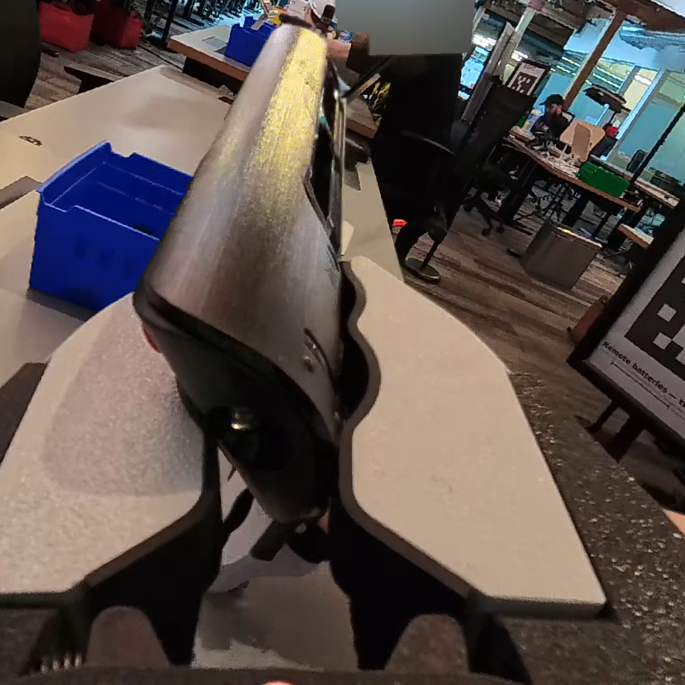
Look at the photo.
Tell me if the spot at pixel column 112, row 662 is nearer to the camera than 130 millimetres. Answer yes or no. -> Yes
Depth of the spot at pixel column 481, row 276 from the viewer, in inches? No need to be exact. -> I'd say 157 inches.
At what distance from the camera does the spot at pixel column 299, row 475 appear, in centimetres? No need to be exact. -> Around 9 centimetres.
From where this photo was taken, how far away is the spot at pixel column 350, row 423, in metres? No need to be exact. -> I'd say 0.09 metres.
